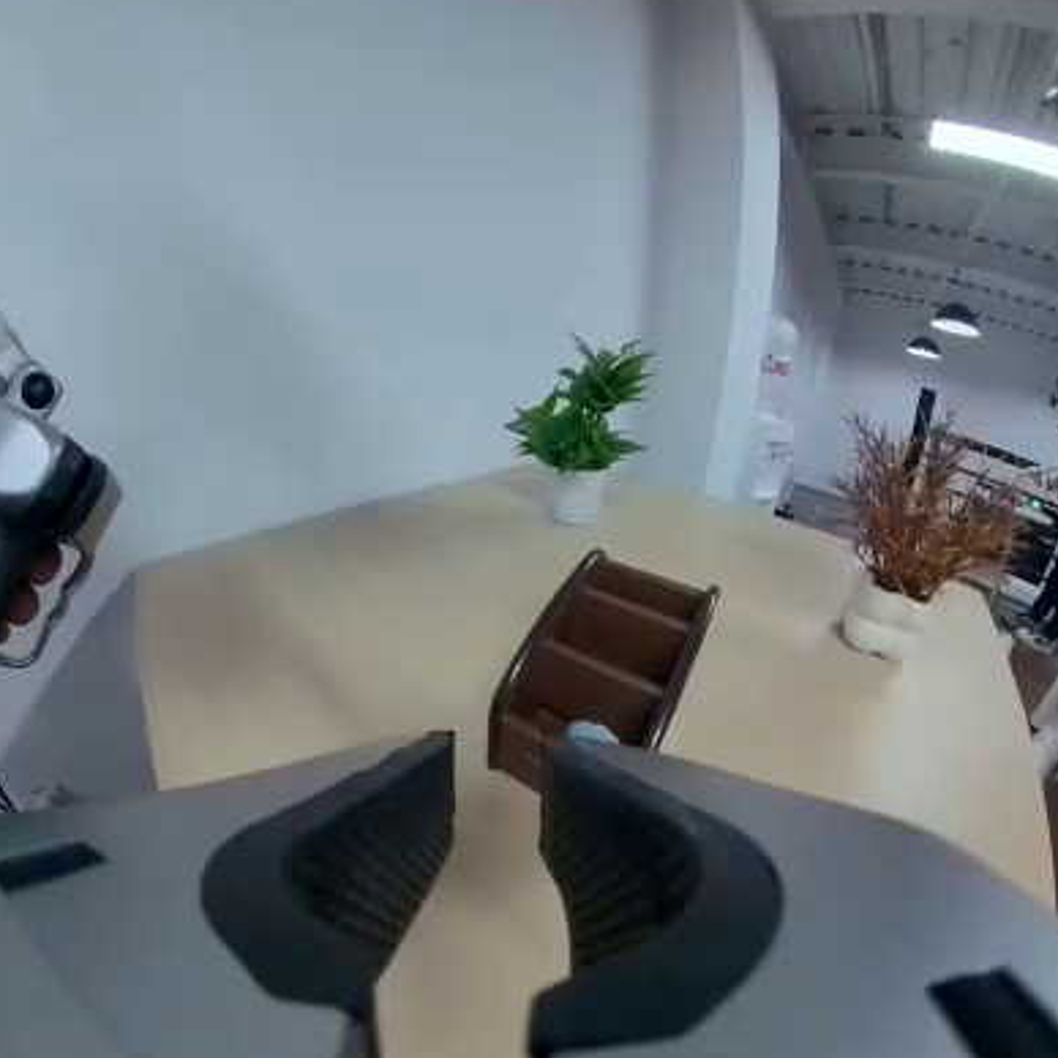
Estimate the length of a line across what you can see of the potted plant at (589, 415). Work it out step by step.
Physical span ≈ 21.8 cm
Endpoints: (552, 468), (640, 346)
Apparent span = √((640 - 552)² + (468 - 346)²) = 150 px
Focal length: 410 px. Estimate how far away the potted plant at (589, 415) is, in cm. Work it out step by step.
Depth = focal length × physical span / apparent span = 410 × 21.8 / 150 = 59.6 cm
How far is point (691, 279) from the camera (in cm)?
102.7
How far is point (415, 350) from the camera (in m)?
0.682
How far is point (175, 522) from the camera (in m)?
0.516
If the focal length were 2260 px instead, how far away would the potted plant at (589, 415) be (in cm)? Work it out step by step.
Depth = focal length × physical span / apparent span = 2260 × 21.8 / 150 = 328.5 cm
